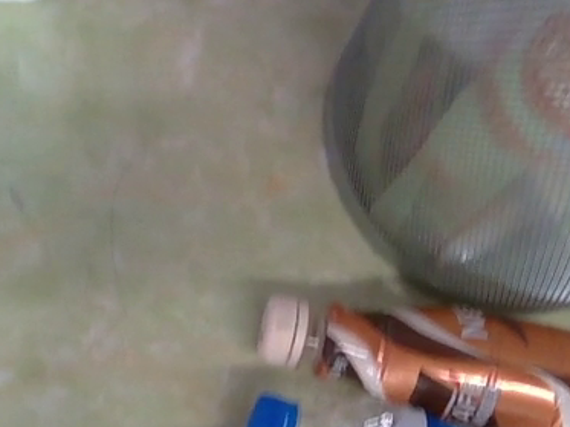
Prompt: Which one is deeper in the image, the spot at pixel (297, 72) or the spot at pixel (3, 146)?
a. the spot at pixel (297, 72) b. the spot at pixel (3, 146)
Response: a. the spot at pixel (297, 72)

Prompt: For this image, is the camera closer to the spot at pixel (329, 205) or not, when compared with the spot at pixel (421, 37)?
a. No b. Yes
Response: a. No

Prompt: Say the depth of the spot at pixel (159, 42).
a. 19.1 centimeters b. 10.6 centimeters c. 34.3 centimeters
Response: c. 34.3 centimeters

